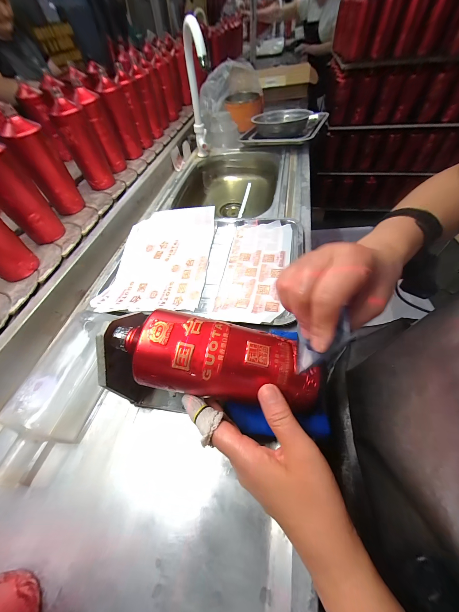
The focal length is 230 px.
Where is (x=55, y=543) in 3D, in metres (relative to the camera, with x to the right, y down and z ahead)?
(-0.189, 0.258, 0.246)

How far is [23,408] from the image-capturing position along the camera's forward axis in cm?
28.3

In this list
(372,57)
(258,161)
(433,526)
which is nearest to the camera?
(433,526)

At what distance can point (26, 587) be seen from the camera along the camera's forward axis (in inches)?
8.45

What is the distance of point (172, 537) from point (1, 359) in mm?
367

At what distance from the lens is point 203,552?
0.23 m

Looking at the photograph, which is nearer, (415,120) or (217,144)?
(217,144)

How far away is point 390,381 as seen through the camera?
21.5 cm

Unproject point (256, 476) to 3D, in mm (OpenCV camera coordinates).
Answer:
(21, 134, 177)

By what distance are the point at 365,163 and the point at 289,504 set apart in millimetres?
1722

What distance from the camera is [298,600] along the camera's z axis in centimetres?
19.7

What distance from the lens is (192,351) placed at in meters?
0.21

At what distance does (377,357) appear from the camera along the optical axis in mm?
248

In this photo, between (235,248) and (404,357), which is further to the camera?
(235,248)

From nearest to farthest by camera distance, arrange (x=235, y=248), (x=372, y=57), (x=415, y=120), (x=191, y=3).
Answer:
(x=235, y=248) → (x=372, y=57) → (x=415, y=120) → (x=191, y=3)

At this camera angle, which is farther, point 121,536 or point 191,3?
point 191,3

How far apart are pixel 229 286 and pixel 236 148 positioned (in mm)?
673

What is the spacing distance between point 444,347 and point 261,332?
15.8 cm

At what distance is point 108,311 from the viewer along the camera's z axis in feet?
1.28

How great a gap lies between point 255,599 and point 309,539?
0.380ft

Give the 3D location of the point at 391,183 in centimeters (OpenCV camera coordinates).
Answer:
(102.3, -77.4, 142.9)

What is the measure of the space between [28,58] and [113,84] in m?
1.19

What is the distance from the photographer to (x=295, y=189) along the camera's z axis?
604 millimetres
